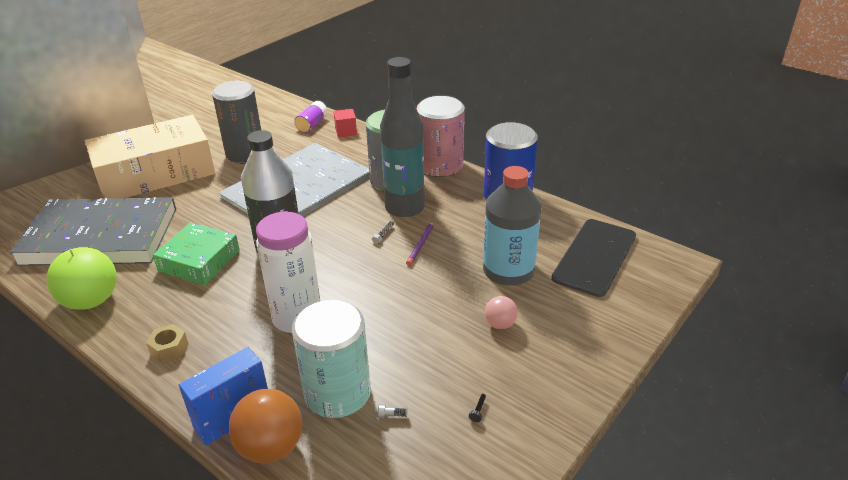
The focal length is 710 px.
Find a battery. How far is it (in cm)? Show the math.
Location: (311, 116)
Edge pixels: (297, 128), (324, 106)
Span in the image = √((324 - 297)² + (128 - 106)²) = 35 px
Real span ≈ 6.5 cm
Depth = focal length · real span / span in the image = 710 · 6.5 / 35 = 131.9 cm
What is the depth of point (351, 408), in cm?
75.2
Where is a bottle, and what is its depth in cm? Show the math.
Location: (511, 230)
Edge pixels: (485, 223), (538, 228)
Span in the image = √((538 - 485)² + (228 - 223)²) = 53 px
Real span ≈ 6.6 cm
Depth = focal length · real span / span in the image = 710 · 6.6 / 53 = 88.4 cm
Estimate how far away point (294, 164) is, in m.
1.15
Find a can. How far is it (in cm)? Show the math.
Location: (236, 118)
Edge pixels: (219, 126), (258, 118)
Span in the image = √((258 - 219)² + (126 - 118)²) = 40 px
Real span ≈ 6.3 cm
Depth = focal length · real span / span in the image = 710 · 6.3 / 40 = 111.8 cm
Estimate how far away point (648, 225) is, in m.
2.40
